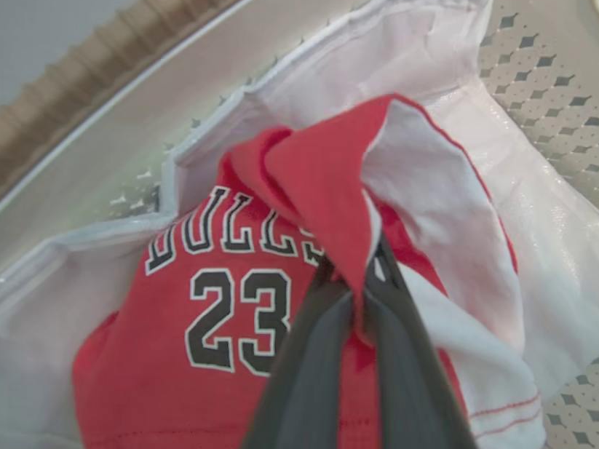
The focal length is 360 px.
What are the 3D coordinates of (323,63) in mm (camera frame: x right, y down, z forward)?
(10, -68, 146)

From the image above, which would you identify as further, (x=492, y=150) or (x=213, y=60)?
(x=492, y=150)

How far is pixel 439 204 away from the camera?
12.5 cm

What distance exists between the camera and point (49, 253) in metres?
0.114

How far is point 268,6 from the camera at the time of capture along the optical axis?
0.335ft

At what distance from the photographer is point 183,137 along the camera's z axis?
0.124 metres

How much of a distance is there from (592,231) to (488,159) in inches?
2.62

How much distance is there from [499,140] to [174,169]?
6.58 inches

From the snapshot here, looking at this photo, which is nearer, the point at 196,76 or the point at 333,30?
the point at 196,76

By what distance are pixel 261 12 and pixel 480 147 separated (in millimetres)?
141

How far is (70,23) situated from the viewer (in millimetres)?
224

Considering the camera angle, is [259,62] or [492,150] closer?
[259,62]

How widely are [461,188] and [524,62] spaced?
0.304ft

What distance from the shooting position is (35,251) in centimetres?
11.0

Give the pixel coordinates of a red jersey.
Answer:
[172, 372]

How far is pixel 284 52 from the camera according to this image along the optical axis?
127mm

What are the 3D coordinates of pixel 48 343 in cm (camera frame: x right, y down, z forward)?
(-8.1, 3.9, 12.4)

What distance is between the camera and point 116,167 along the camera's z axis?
0.112 metres
